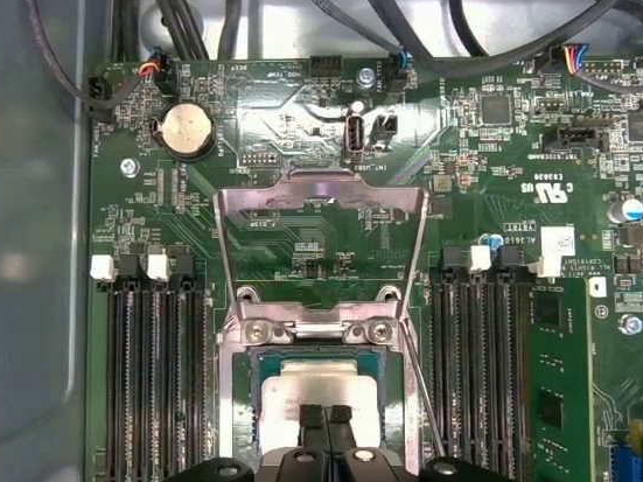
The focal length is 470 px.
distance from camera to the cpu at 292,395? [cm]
16.4 cm

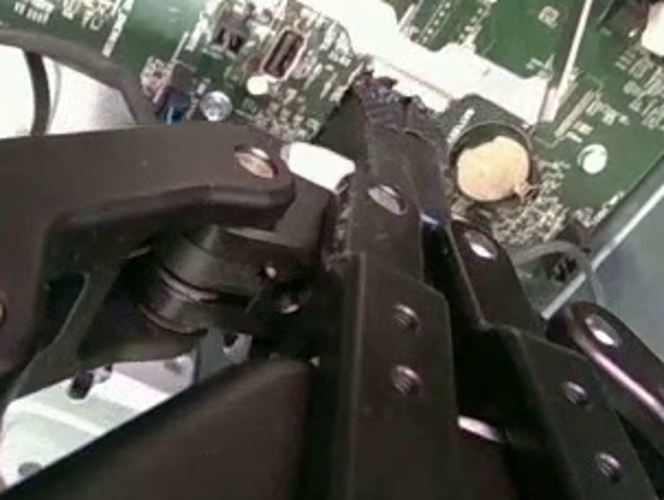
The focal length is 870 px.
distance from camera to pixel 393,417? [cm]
7.8 cm

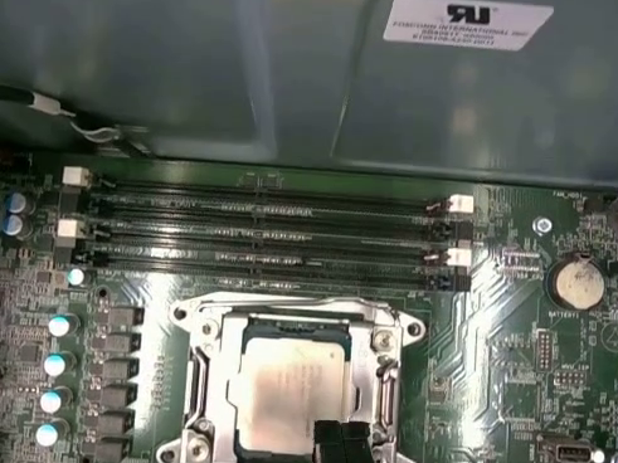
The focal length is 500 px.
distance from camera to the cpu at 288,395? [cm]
18.8 cm

